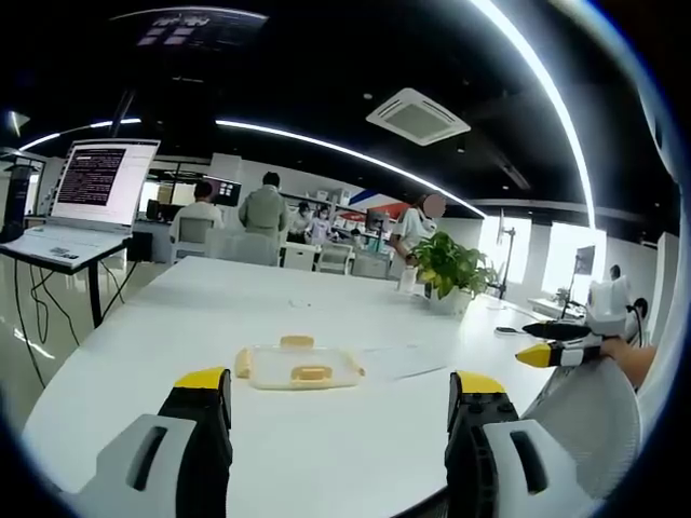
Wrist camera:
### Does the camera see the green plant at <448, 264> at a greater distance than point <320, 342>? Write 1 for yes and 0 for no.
1

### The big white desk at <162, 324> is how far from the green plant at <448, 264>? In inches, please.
About 36.6 inches

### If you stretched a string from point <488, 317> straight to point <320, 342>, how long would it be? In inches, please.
About 35.4 inches

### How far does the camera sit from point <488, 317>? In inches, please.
About 36.4 inches

